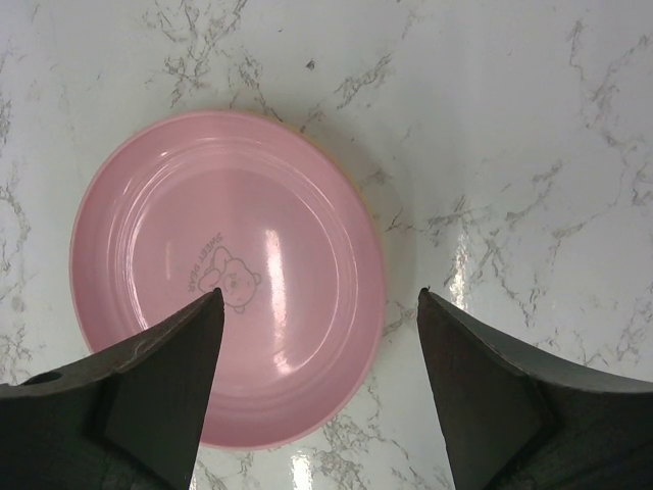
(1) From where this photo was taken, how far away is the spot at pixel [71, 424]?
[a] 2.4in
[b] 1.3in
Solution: [a]
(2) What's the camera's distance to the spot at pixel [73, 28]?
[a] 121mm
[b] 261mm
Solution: [b]
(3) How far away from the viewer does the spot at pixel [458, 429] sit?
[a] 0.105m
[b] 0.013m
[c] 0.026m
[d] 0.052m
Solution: [a]
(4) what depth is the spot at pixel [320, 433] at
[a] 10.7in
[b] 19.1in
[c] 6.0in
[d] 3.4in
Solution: [a]
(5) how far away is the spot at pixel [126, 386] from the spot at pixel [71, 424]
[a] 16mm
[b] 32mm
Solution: [a]
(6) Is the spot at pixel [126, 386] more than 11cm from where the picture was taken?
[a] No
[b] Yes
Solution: [a]
